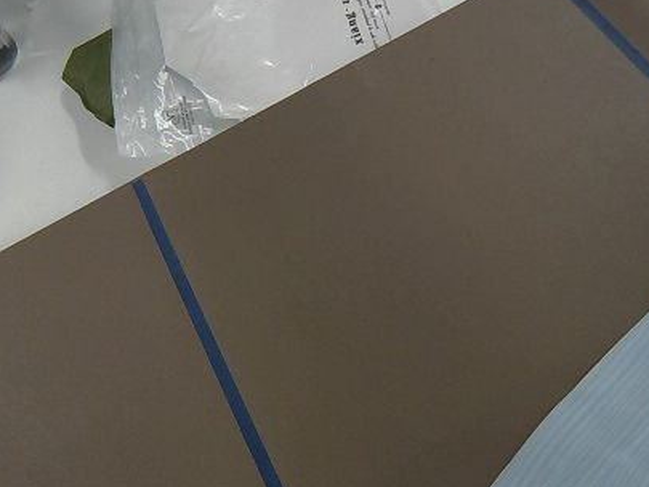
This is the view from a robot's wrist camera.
Can you see whether the point at (72, 103) or the point at (409, 303) is farther from the camera?
the point at (72, 103)

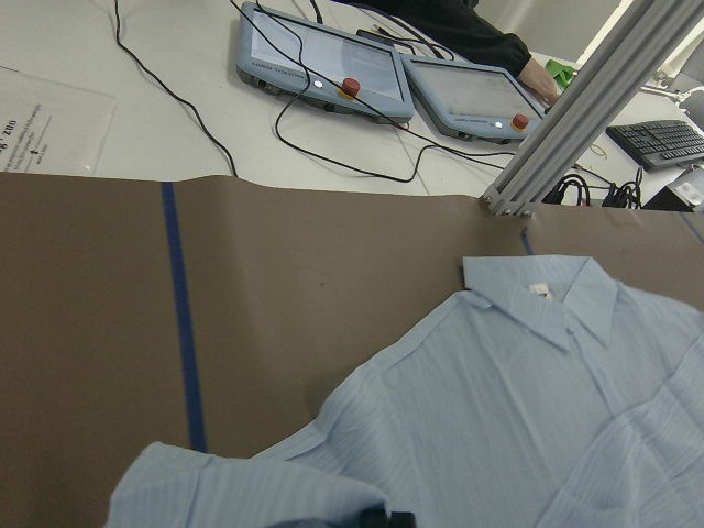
Can you see whether the point at (557, 172) or the point at (387, 171) is farther from the camera?
the point at (387, 171)

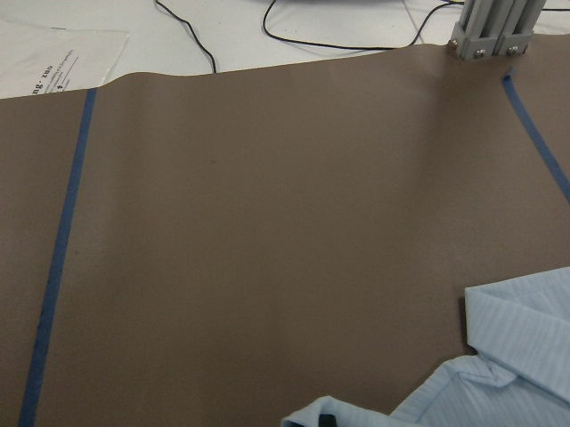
Can you see whether the point at (504, 288) or the point at (206, 170) is farther from the camera?
the point at (206, 170)

